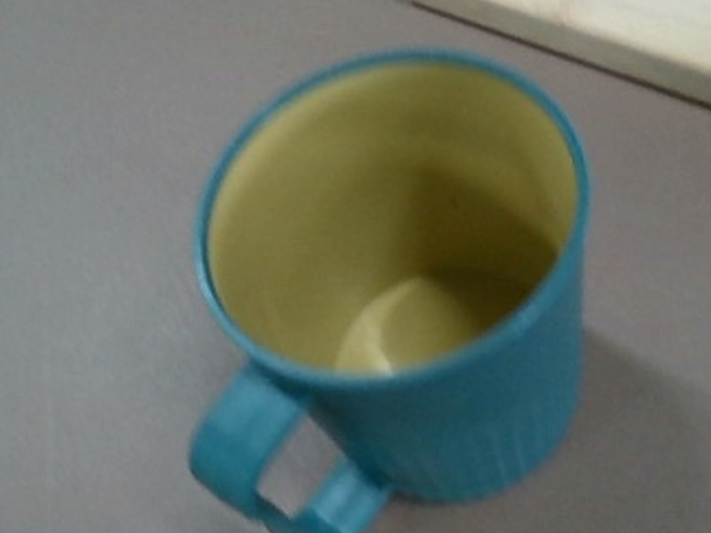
(1) Tell me the distance between point [467, 287] and point [421, 197]. Use centimetres. Answer in a sentence.
Solution: My estimate is 4.3 centimeters.
(2) Tell me how far it is between point [150, 18] and point [53, 340]. Use centimetres. Tell me briefly.
Solution: Straight line: 15.2 centimeters.
(3) Checking: how far is point [593, 142] from my camera right now? Use centimetres. Tell me briefly.
Solution: Roughly 28.7 centimeters from the viewpoint.
(4) camera to point [480, 421] distance pls
Use centimetres. Tell me briefly.
Solution: Somewhere near 18.1 centimeters.
(5) Compute the depth of point [53, 340] in camera coordinates. Use centimetres. Tell me briefly.
Solution: Close to 29.9 centimeters.
(6) What's the distance between point [593, 142] and point [18, 192]? Use centimetres. Tell me briefly.
Solution: Straight line: 21.8 centimeters.
(7) how far away is point [421, 197] from the camera in this shot
Use centimetres. Tell me briefly.
Solution: Close to 23.5 centimeters.
